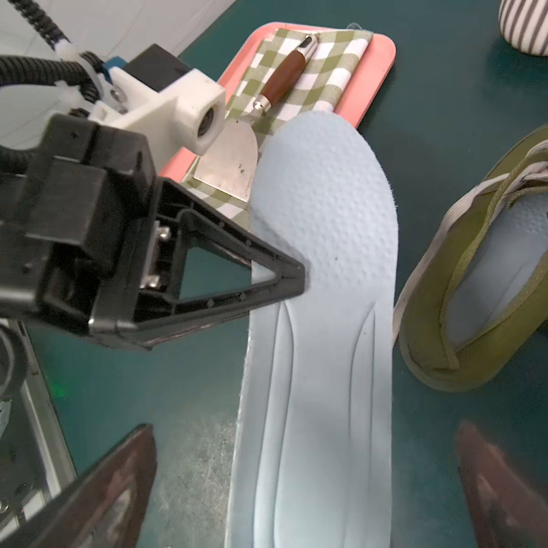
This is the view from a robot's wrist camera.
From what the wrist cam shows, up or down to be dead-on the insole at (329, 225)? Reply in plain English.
For the jaws to point directly at the insole at (329, 225), the camera frame direction is up.

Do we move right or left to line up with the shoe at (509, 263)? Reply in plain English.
Measured against the claw, the shoe at (509, 263) lies right.

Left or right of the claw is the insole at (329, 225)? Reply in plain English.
To grasp the insole at (329, 225), the jaws have to slide right.

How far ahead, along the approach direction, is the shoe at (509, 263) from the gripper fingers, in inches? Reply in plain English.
The remaining forward travel before the fingers are even with the shoe at (509, 263) is 6.3 inches.

